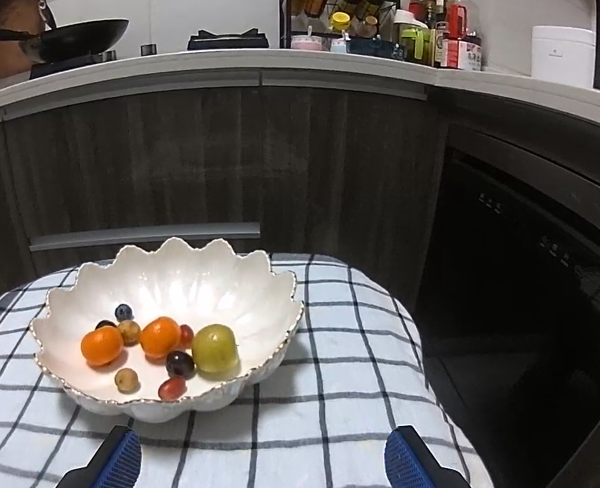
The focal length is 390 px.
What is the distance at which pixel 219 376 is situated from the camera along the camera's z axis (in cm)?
35.3

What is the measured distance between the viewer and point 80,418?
0.965 ft

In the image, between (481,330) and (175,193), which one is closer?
(481,330)

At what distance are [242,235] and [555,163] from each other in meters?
0.66

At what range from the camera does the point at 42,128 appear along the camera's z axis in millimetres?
698

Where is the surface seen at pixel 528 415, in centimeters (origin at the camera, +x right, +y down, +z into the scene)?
(37.9, 25.0, 50.0)

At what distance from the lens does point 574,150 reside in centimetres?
41.9

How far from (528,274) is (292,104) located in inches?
21.50

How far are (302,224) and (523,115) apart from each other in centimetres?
53.4

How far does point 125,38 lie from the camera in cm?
110.8

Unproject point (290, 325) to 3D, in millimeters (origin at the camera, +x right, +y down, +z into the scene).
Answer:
(-8, 76, 357)

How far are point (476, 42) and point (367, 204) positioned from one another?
0.51m

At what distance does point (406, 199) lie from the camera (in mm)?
887

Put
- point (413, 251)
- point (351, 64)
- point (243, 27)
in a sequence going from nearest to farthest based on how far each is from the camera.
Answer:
point (351, 64) < point (413, 251) < point (243, 27)

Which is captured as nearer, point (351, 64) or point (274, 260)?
point (274, 260)

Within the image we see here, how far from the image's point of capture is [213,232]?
859 millimetres

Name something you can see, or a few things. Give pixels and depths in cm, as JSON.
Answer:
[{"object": "bowl", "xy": [195, 287], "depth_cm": 47.9}, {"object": "dark appliance", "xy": [540, 293], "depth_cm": 50.6}]

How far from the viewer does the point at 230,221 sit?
86.2 centimetres
